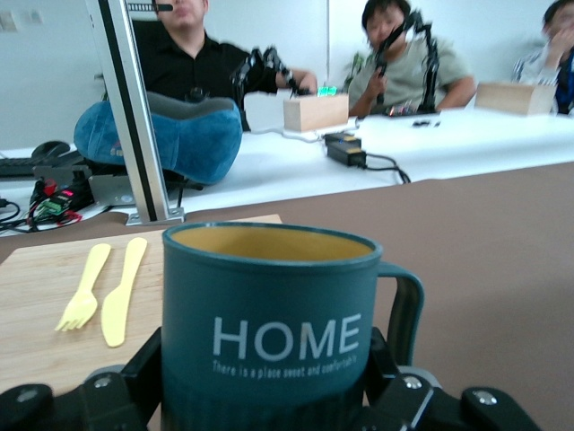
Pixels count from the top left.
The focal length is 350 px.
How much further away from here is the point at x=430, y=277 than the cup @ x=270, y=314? 26.5 cm
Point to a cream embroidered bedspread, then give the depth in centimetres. No cream embroidered bedspread in view
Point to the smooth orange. No smooth orange in this image
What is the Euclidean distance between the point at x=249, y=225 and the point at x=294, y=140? 86.7 cm
